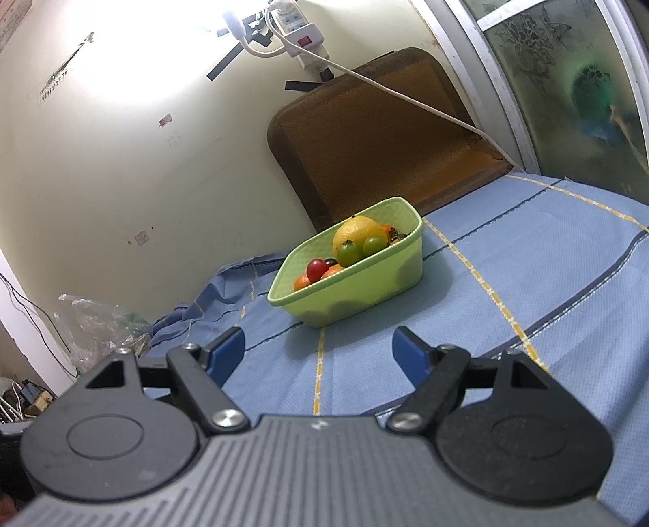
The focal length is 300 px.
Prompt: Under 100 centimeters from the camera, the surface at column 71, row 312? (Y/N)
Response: Y.

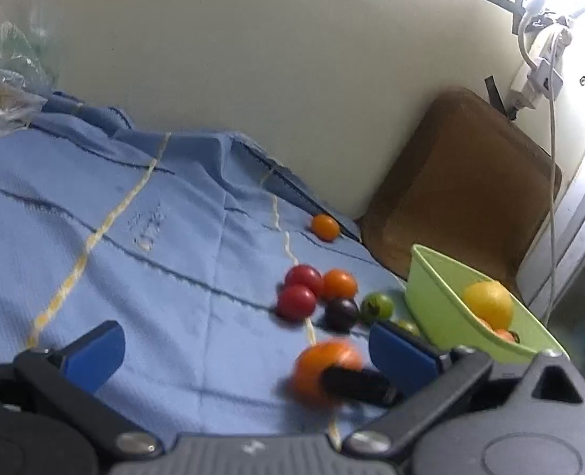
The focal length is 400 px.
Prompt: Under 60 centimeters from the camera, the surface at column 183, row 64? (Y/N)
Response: Y.

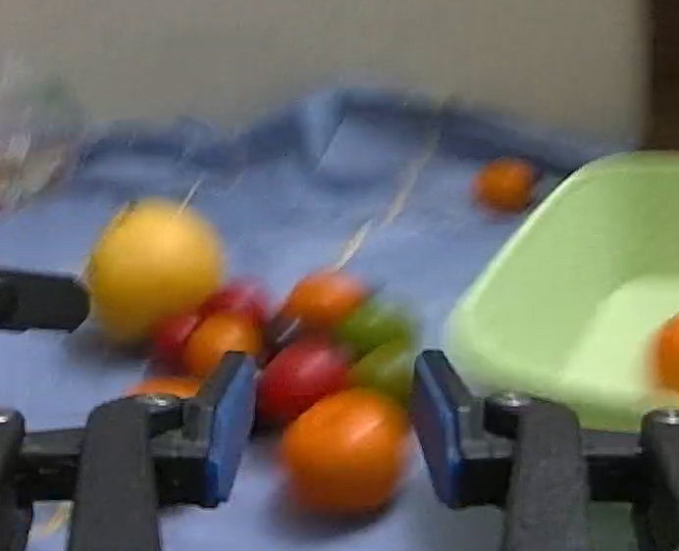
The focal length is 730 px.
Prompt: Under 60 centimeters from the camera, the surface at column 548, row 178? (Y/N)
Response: Y.

